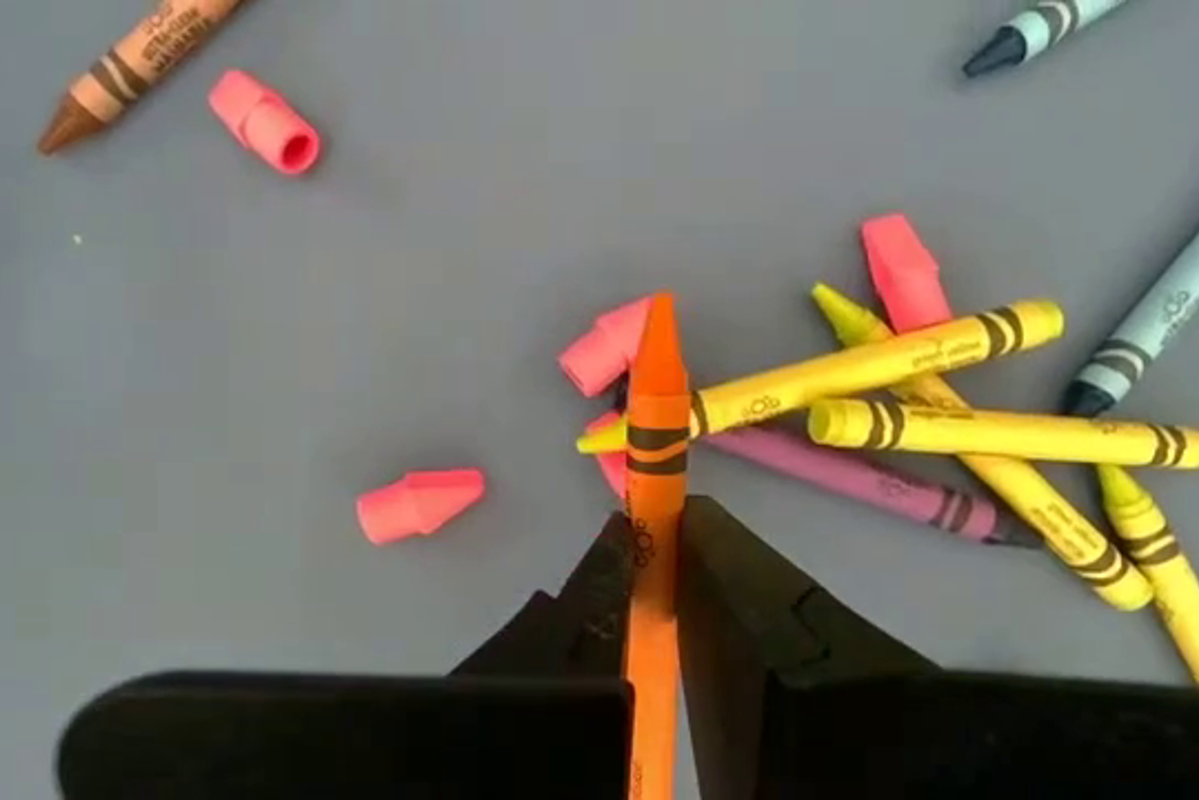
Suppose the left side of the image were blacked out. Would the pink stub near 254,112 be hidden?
yes
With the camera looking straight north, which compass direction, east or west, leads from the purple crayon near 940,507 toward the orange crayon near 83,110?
west
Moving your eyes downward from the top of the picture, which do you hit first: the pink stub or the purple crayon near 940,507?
the pink stub
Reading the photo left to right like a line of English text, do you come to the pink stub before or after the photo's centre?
before
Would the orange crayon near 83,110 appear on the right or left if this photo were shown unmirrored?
left
